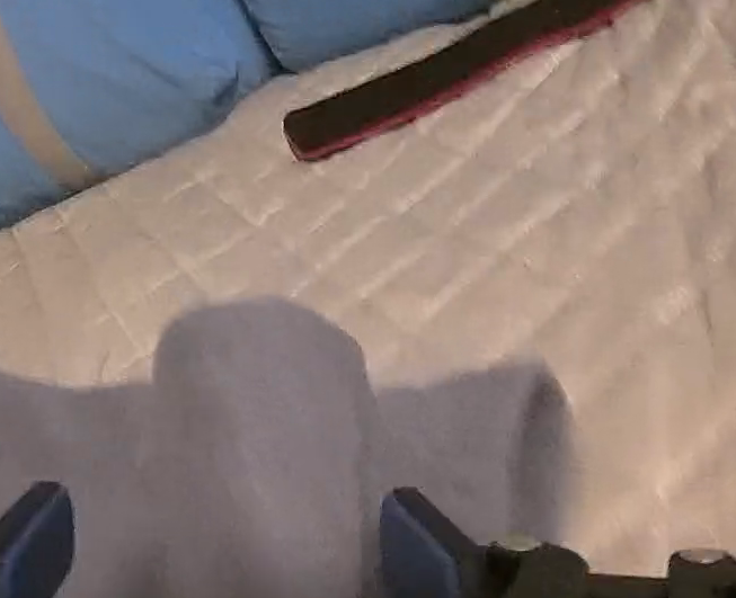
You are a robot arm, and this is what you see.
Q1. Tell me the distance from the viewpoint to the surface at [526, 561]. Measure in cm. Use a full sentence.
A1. Along the camera's viewing axis, the surface at [526, 561] is 9.3 cm out.

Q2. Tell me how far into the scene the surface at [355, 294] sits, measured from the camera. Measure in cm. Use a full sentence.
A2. The camera is separated from the surface at [355, 294] by 35.5 cm.

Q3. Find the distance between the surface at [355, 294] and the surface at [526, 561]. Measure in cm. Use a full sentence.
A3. As the crow flies, the surface at [355, 294] to the surface at [526, 561] is 26.5 cm.

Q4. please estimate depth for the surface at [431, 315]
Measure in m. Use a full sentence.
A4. The distance between the lens and the surface at [431, 315] is 0.314 m.

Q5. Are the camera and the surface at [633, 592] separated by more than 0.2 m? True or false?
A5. False.

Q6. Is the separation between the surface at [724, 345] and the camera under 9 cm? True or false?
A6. False.

